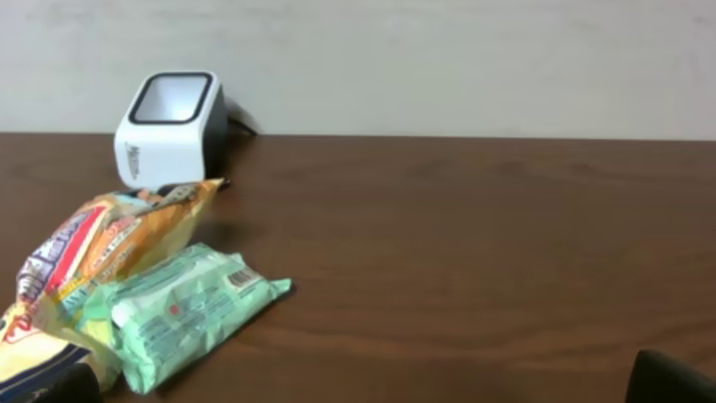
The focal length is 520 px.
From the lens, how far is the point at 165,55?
1.942ft

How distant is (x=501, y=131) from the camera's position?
1.979 ft

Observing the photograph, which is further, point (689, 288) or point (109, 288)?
point (689, 288)

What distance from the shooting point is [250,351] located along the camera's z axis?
0.322 meters

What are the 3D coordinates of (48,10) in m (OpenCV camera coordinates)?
(-0.346, -0.213, 0.578)

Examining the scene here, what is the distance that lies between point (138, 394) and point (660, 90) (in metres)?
0.578

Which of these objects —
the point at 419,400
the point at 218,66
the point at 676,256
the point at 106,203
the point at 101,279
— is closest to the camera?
the point at 419,400

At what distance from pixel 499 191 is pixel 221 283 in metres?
0.276

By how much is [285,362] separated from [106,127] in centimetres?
46.8

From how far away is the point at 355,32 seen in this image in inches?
22.13

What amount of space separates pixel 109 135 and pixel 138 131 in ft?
0.627

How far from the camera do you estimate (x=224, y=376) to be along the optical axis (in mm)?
305

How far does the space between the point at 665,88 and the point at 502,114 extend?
17.3cm

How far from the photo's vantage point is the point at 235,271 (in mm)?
353

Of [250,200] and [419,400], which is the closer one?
[419,400]

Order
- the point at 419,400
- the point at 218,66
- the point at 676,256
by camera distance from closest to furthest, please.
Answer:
1. the point at 419,400
2. the point at 676,256
3. the point at 218,66

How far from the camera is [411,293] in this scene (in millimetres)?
366

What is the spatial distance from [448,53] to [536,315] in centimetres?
32.4

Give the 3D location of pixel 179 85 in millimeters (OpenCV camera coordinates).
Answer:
(-182, -118, 531)

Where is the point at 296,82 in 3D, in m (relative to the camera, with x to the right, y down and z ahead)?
(-0.070, -0.135, 0.595)

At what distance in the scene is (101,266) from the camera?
1.024ft

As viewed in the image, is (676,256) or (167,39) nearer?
(676,256)

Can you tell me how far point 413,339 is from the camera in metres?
0.327
